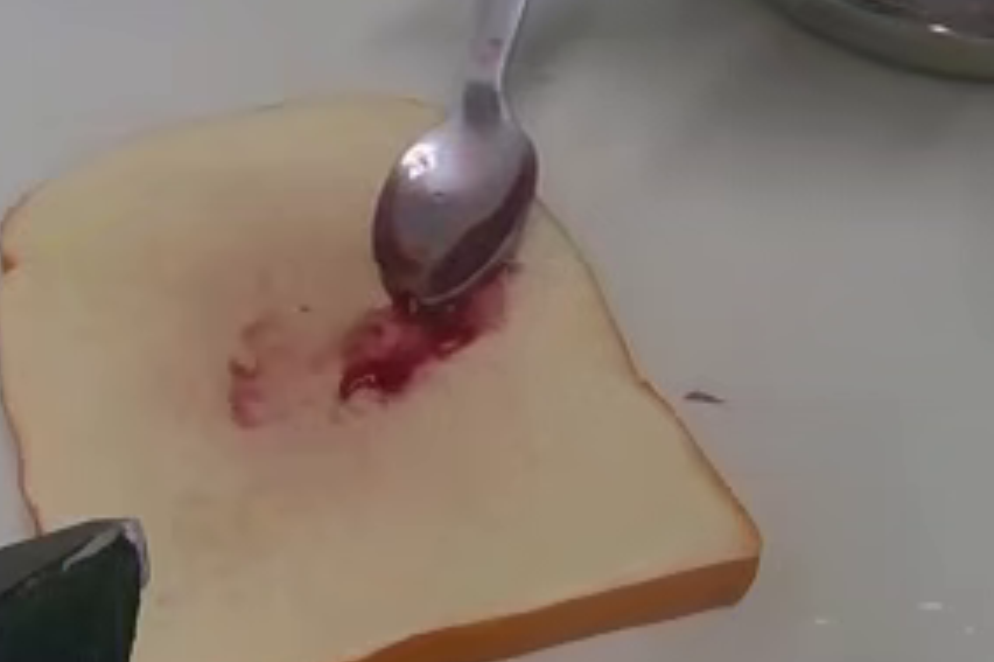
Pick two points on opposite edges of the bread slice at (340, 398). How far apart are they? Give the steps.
Real span ~ 10.0 cm
Endpoints: (25, 495), (610, 316)
Span in pixels = sqrt((610 - 25)**2 + (495 - 316)**2) = 612 px
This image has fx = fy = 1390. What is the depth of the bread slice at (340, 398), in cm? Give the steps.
Distance = focal length * real span / span in pixels = 1390 * 10.0 / 612 = 22.7 cm
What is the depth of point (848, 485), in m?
0.232
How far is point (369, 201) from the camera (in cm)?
25.6
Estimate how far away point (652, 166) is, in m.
0.285
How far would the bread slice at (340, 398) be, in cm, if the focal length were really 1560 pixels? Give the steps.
Distance = focal length * real span / span in pixels = 1560 * 10.0 / 612 = 25.5 cm
